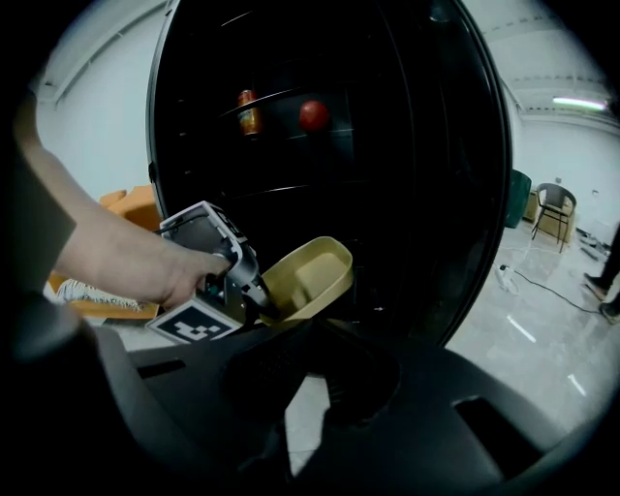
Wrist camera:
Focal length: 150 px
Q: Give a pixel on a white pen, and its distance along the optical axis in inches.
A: I'd need a view that shows the white pen, and this one doesn't.
Q: How much distance separates the camera from pixel [305, 254]? Use a full sentence.
A: From the lens, pixel [305, 254] is about 11.1 inches away.
Q: Depth estimate for pixel [252, 275], please. Use a full sentence.
A: Judging by eye, pixel [252, 275] is 6.3 inches from the camera.
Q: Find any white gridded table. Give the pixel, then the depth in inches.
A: I don't see any white gridded table in this image.
